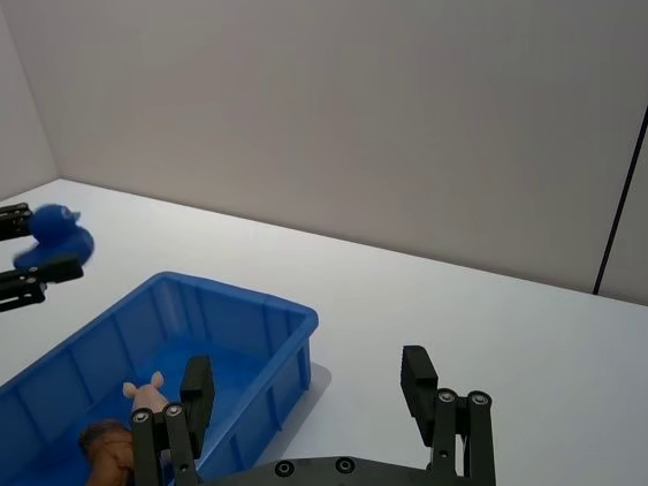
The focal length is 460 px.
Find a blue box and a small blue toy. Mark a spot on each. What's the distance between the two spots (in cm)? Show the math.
Blue box: at (5, 463), depth ≈ 33.0 cm
Small blue toy: at (54, 227), depth ≈ 30.1 cm
Difference across the image ≈ 18.0 cm
Depth difference = 33.0 − 30.1 = 2.9 cm
Total distance = √(difference across the image² + depth difference²) = √(18.0² + 2.9²) = 18.2 cm
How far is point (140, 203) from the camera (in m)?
0.778
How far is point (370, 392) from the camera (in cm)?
38.7
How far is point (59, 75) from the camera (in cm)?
78.1
